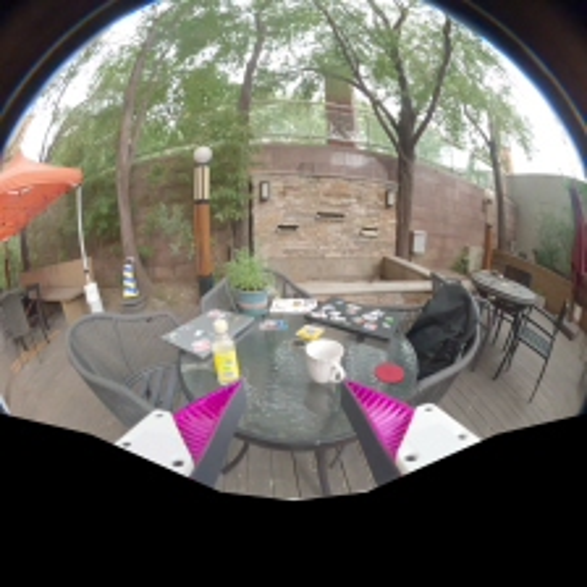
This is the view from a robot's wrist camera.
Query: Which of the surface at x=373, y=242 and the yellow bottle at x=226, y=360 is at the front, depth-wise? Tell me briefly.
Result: the yellow bottle at x=226, y=360
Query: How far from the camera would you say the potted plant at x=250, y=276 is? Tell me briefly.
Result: Approximately 3.0 feet.
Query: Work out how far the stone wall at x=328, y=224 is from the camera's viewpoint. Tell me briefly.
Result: Somewhere near 12.0 feet.
